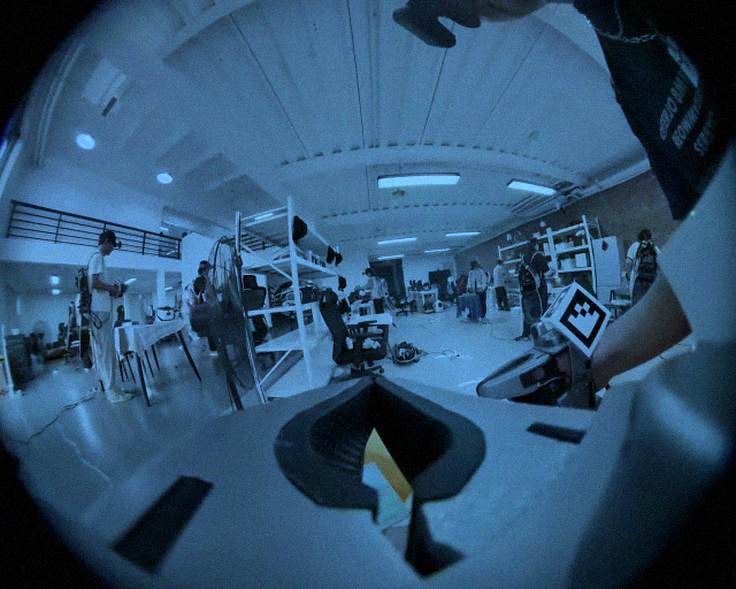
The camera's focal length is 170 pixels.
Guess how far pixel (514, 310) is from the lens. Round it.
13 ft.
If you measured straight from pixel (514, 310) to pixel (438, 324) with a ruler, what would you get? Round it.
8 ft.
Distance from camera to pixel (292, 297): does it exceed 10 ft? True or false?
False.
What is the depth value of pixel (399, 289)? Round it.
19 ft.
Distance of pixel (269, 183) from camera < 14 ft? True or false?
True.
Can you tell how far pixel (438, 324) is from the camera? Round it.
14 ft.
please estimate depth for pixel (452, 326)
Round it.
13 ft.
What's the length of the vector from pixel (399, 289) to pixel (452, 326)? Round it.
7 ft.
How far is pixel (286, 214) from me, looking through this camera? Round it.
5 ft.
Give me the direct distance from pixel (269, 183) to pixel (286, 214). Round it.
4 ft.
